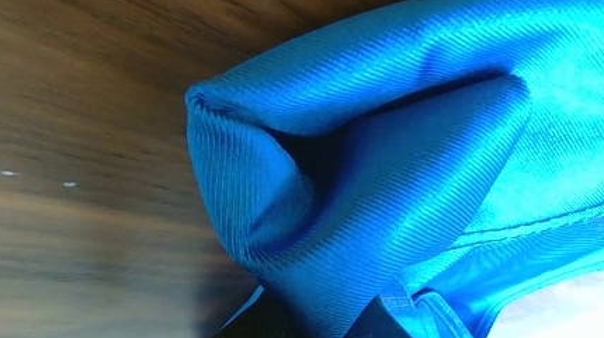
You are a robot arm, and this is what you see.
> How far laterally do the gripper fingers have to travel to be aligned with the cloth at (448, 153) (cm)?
Right by 2.1 centimeters.
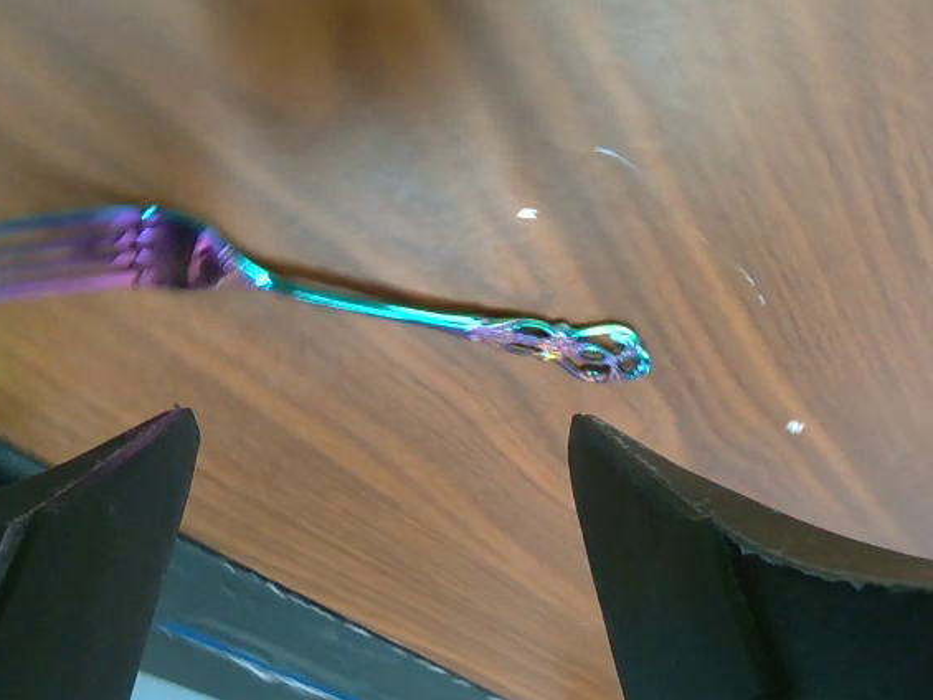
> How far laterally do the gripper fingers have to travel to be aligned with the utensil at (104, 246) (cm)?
Left by 7.6 centimeters.
